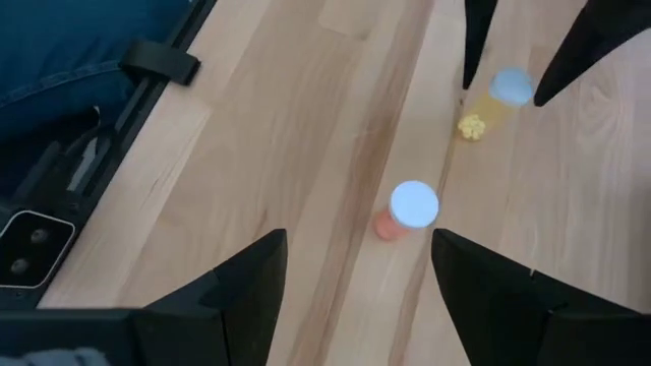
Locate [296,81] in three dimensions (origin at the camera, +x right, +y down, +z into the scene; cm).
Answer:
(-2.5, -8.3, 26.6)

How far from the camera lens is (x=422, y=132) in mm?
258

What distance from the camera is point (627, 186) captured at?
25.3 cm

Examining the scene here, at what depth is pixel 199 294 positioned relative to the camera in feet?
0.205

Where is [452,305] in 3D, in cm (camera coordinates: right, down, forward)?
(3.5, 3.4, 9.2)

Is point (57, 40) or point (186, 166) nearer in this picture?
point (186, 166)

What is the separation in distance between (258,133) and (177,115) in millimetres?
65

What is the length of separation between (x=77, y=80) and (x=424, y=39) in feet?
0.949

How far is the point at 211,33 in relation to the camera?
277 mm

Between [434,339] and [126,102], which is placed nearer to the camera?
[434,339]

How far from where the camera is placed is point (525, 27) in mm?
298

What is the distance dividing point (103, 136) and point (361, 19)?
0.229m

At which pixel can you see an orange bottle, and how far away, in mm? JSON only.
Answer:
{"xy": [405, 211], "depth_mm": 174}

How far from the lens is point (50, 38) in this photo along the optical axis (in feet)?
0.907

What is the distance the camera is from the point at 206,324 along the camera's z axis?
5.2cm

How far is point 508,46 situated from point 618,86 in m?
0.100

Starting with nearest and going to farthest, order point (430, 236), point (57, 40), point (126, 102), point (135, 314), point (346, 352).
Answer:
point (135, 314)
point (346, 352)
point (430, 236)
point (126, 102)
point (57, 40)

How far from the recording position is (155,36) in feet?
0.909
